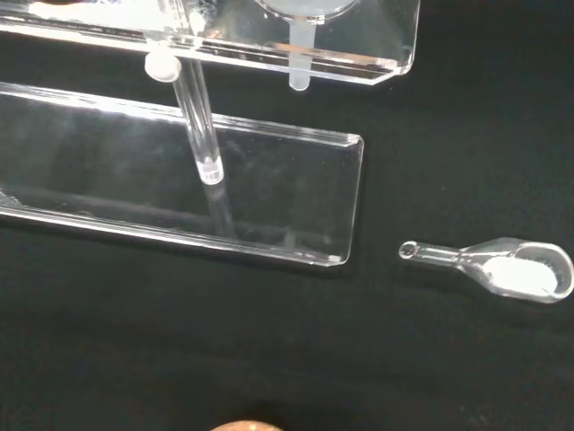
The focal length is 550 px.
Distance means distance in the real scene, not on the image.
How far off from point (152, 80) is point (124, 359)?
0.664 feet

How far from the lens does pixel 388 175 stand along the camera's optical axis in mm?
381

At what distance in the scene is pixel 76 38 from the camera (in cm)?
20.3

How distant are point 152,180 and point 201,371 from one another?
0.132 metres

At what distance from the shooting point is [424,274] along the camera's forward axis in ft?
1.160

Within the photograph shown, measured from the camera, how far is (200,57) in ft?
0.665

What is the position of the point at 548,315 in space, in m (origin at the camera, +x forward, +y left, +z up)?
(0.345, -0.161, -0.062)

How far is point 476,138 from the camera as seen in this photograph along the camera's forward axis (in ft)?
1.291

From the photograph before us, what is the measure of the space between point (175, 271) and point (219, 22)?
191mm

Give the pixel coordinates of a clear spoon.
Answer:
[502,267]

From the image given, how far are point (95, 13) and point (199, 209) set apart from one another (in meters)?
0.180

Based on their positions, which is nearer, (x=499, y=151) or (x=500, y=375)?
(x=500, y=375)

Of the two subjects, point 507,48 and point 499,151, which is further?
point 507,48

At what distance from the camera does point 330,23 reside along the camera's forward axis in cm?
19.6

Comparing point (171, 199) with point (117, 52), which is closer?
point (171, 199)

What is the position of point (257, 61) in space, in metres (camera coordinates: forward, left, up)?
(0.199, 0.011, 0.056)

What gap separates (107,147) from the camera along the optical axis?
1.260 ft

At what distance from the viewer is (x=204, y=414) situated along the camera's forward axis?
318mm
